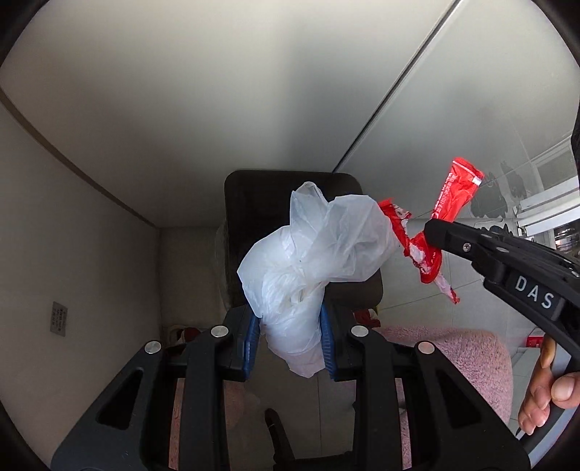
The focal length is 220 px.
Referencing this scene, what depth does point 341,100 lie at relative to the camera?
170 mm

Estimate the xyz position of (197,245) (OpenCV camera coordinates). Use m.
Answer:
(-0.246, 0.032, 0.554)

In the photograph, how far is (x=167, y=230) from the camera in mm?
536

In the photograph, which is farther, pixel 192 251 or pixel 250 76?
pixel 192 251

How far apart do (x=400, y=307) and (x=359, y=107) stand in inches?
26.06

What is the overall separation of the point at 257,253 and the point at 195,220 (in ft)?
1.43

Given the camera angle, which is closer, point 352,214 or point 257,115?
point 352,214

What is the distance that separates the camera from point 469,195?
11.0 cm

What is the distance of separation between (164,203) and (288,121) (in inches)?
11.25

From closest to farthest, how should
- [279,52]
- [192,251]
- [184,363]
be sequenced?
1. [184,363]
2. [279,52]
3. [192,251]

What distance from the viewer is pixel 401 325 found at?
0.63m

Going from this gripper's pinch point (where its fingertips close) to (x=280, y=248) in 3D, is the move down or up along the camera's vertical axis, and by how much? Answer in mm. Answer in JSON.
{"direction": "up", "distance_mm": 28}

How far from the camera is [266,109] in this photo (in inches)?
7.01

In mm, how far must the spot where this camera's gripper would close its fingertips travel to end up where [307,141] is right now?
172

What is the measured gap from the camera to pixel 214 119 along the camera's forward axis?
0.18m

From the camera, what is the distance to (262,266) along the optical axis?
0.312 feet

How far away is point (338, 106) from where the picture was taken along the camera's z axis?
17.7 centimetres

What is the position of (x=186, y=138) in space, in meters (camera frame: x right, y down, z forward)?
(-0.109, -0.099, 0.202)

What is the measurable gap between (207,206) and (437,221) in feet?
1.25

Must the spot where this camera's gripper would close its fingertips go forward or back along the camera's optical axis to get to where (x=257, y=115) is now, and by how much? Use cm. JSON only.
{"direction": "forward", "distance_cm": 5.3}

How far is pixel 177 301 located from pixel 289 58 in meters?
0.58

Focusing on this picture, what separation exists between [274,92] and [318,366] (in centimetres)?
19.7

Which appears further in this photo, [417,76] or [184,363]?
[417,76]

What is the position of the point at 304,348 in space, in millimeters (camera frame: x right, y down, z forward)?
(7, 54, 94)

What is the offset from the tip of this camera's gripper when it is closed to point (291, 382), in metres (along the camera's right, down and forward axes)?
(0.004, 0.399, 0.416)

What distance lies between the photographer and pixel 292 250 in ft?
0.31

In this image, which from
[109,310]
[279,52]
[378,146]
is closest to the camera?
[279,52]
